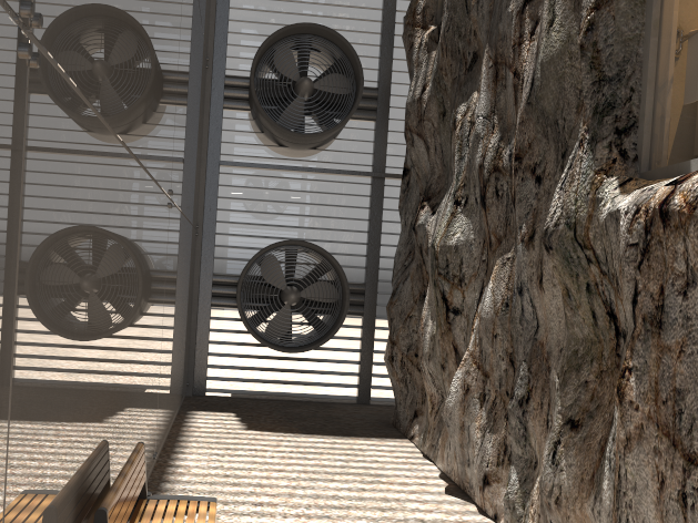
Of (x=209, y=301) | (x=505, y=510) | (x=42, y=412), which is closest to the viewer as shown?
(x=42, y=412)

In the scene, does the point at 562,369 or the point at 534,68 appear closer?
the point at 562,369

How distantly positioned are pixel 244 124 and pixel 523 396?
8.92m

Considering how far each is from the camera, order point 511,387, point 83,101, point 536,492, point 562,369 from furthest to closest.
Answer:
point 511,387 > point 536,492 > point 562,369 > point 83,101

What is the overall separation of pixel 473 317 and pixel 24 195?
674 centimetres

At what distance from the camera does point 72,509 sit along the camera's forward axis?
4.19 metres

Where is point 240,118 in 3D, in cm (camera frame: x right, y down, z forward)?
(-168, -221, 1530)

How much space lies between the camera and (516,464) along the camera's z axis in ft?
25.0

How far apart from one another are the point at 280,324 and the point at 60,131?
11.0 m

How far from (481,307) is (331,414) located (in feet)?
18.2

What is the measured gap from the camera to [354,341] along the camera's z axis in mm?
15440

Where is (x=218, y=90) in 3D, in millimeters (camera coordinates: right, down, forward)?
(-1999, -2609, 15131)

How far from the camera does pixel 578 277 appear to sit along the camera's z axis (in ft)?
20.4

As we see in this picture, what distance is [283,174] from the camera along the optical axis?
1536 cm

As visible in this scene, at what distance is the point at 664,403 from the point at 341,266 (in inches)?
366

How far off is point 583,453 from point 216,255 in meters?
9.86

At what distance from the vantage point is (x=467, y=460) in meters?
8.83

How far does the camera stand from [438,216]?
10804 millimetres

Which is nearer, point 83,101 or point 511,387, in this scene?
point 83,101

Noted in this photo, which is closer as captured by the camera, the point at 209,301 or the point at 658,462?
the point at 658,462

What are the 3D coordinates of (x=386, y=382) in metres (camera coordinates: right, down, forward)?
(0.60, 1.92, 15.49)

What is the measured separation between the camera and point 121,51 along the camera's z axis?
16.3 ft

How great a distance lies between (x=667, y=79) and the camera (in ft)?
18.7
